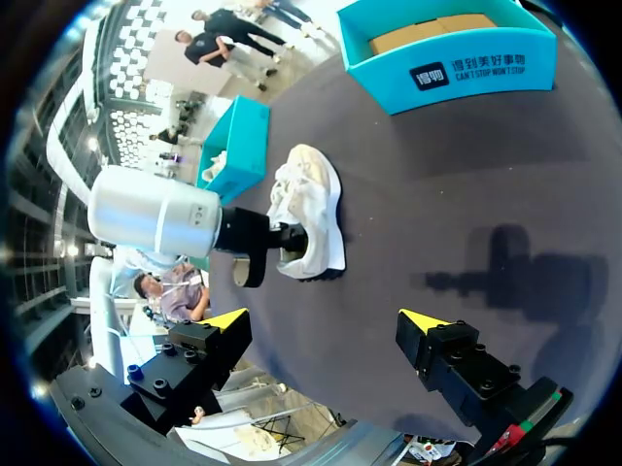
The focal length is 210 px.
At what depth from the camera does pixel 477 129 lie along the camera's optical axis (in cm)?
22.2

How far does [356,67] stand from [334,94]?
24.2 centimetres

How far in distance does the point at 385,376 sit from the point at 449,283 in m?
0.211

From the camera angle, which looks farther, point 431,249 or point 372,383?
point 372,383

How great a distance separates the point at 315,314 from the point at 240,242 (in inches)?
9.91

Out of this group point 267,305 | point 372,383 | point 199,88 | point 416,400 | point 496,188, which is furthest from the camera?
point 199,88

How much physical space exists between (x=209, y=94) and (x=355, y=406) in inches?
278.15

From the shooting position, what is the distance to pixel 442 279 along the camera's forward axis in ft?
0.875

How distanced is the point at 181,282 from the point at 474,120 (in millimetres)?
2111

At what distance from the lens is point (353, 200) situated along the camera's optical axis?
0.382 meters

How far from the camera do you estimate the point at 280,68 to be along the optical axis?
2215 millimetres

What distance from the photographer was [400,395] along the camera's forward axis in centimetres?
28.2

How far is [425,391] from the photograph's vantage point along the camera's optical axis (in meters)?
0.253

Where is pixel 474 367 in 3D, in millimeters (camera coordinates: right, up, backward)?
(51, -44, -44)

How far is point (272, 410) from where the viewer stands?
1.907 metres

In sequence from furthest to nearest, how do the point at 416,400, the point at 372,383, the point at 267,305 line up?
the point at 267,305
the point at 372,383
the point at 416,400

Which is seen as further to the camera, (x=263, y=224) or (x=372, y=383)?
(x=372, y=383)

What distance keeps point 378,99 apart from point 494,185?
0.771 ft

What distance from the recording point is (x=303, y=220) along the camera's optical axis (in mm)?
340

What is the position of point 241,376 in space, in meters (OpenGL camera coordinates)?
(-0.875, -1.454, -1.671)

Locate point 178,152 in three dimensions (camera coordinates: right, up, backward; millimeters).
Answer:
(-4734, 2783, -4950)

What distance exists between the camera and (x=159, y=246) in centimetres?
19.2

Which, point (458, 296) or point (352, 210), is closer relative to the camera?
point (458, 296)
